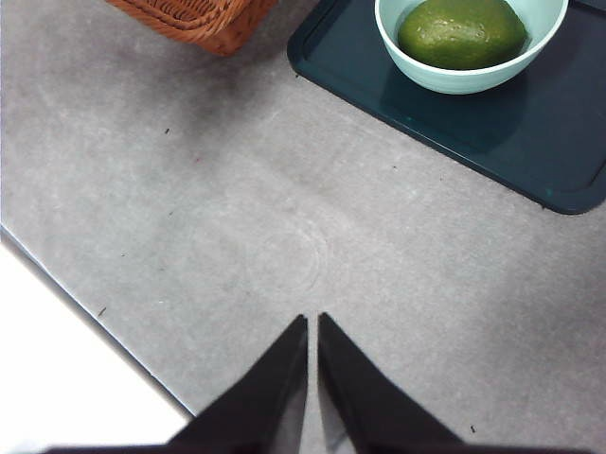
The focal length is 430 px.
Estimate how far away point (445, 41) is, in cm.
28.6
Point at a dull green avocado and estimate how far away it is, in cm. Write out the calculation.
Pixel: (445, 33)
Opposite edges: (399, 34), (526, 34)
Apparent size = 526 - 399 = 127 px
Actual size: about 8.4 cm
Depth = focal length * actual size / apparent size = 430 * 8.4 / 127 = 28.4 cm
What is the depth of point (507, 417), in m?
0.255
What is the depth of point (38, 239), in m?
0.363
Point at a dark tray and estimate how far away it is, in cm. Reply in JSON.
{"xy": [531, 132], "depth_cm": 30.2}
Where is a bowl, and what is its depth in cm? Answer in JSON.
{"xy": [542, 16], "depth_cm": 28.3}
